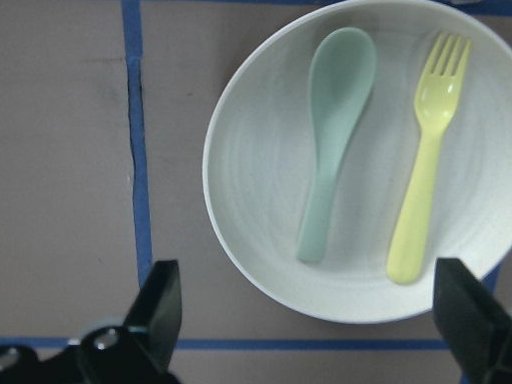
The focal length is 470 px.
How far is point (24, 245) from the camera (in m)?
0.303
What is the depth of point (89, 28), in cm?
25.7
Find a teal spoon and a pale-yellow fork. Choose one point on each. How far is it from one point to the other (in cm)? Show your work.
Teal spoon: at (332, 137), depth ≈ 28.6 cm
Pale-yellow fork: at (424, 178), depth ≈ 28.6 cm
Difference across the image ≈ 6.1 cm
Depth difference = 28.6 − 28.6 = 0.0 cm
Total distance = √(difference across the image² + depth difference²) = √(6.1² + 0.0²) = 6.1 cm
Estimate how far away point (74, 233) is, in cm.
30.2
